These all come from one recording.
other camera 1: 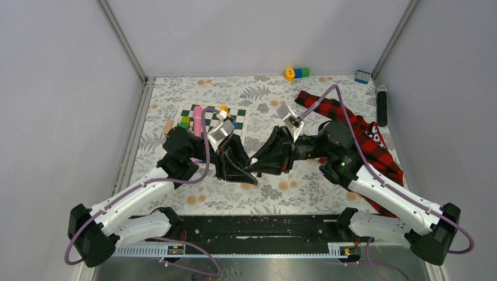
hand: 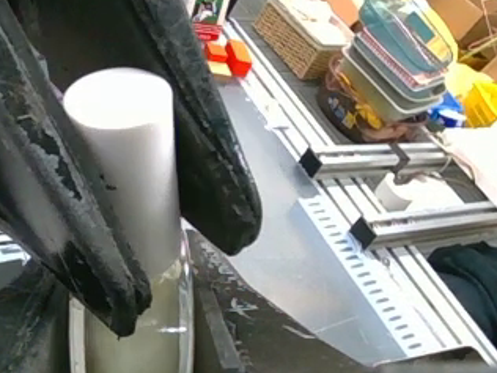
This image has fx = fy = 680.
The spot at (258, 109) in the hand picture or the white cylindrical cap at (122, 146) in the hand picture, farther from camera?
The spot at (258, 109) in the hand picture.
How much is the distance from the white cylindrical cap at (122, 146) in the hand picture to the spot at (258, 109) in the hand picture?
81.9 centimeters.
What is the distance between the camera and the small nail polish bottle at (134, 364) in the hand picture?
10.7 centimeters.
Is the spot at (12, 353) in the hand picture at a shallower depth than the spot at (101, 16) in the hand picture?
Yes.
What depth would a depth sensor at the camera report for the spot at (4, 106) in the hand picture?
8.4 centimeters.
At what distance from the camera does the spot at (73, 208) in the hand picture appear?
8.9 centimeters.
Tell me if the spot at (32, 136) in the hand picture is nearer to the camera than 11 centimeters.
Yes.
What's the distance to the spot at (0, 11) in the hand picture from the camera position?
8.6 centimeters.
